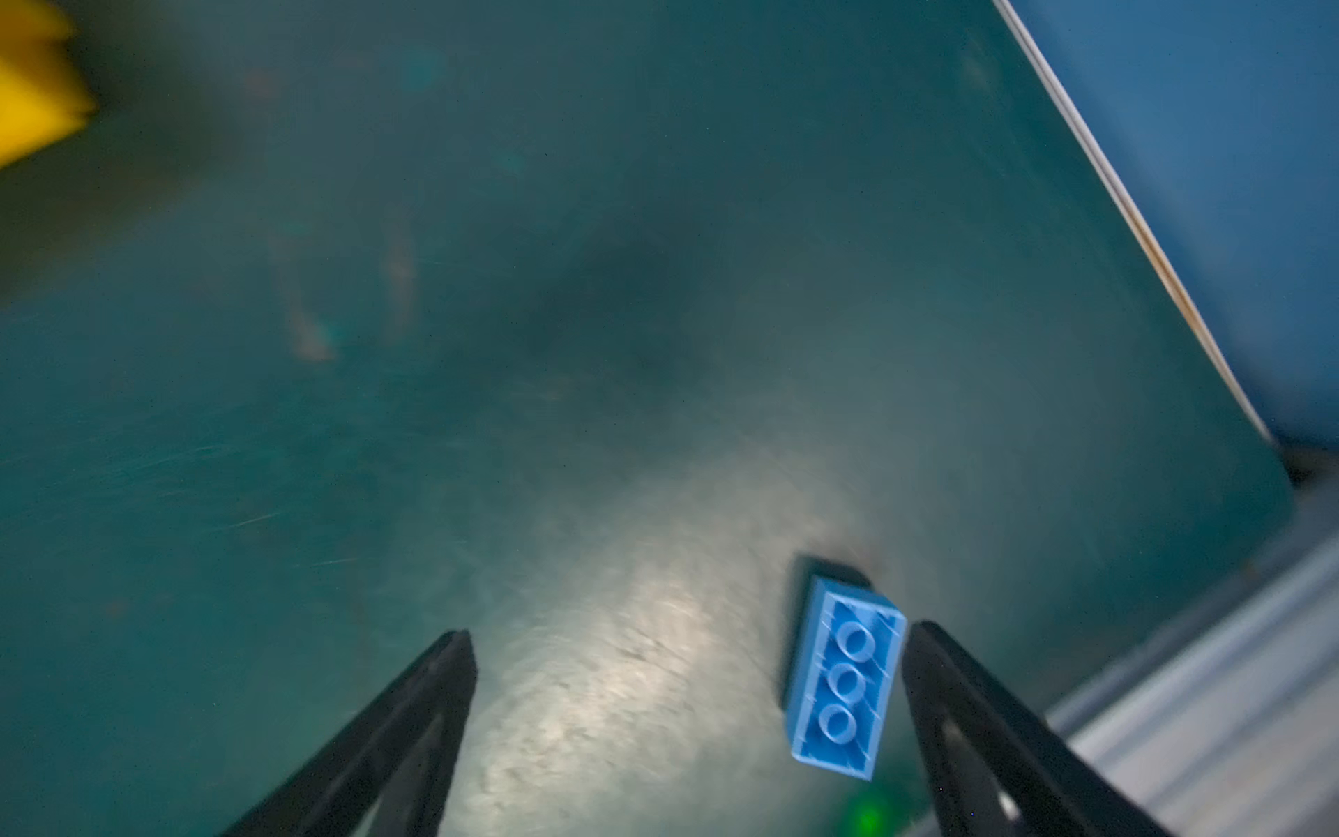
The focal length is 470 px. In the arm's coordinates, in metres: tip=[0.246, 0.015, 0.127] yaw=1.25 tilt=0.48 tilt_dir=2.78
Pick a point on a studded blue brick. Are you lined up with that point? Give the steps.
Studded blue brick: at (853, 632)
Going straight down, the gripper lands at: (661, 514)
Error right in the image ≈ 0.079 m
Error up in the image ≈ -0.042 m
Image right, in the arm's axes = (cos(yaw), sin(yaw)) = (cos(1.25), sin(1.25)) = (0.315, 0.949)
Image up, in the arm's axes = (-sin(yaw), cos(yaw)) = (-0.949, 0.315)
Move = error right × image right + error up × image up = 0.079 × (0.315, 0.949) + (-0.042) × (-0.949, 0.315) = (0.065, 0.062) m
New position = tip + move = (0.246, 0.015) + (0.065, 0.062) = (0.311, 0.077) m
Distance to move = √(0.065² + 0.062²) = 0.090 m
Lined up (within 0.02 m)? 0.090 ≥ 0.02, so no
